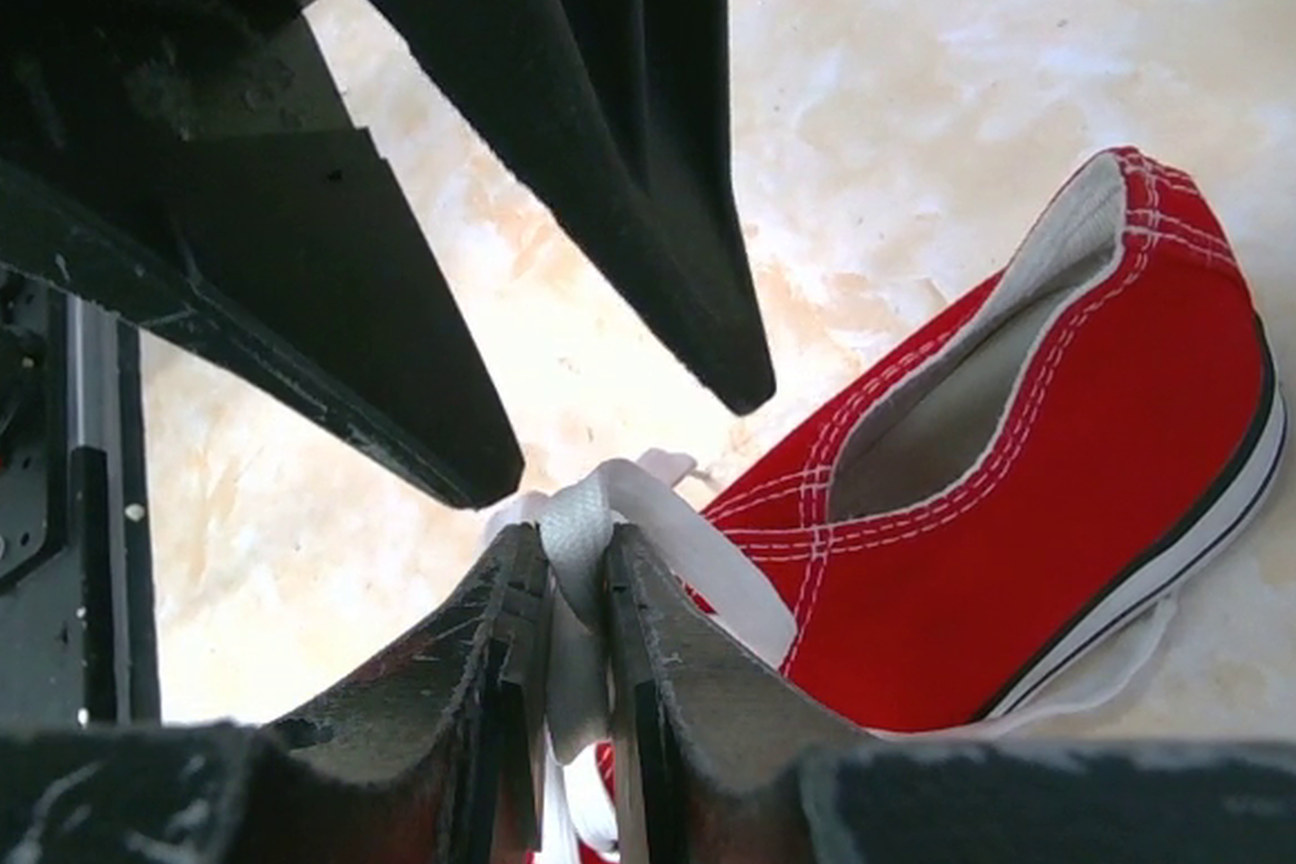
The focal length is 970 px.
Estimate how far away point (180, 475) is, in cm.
39.8
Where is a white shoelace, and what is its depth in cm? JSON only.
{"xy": [621, 495], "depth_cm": 14.5}
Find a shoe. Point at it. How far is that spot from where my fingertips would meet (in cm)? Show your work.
Where the fingertips would meet: at (572, 545), depth ≈ 14.9 cm
Shoe: at (1021, 477), depth ≈ 17.0 cm
Ahead = object depth − fingertip depth = 17.0 − 14.9 = 2.1 cm
Right of the fingertips ≈ 7.9 cm
Down from the fingertips ≈ -0.9 cm
Total distance = √(ahead² + right² + down²) = √(2.1² + 7.9² + (-0.9)²) = 8.2 cm
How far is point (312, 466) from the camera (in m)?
0.358
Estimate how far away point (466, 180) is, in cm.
36.3
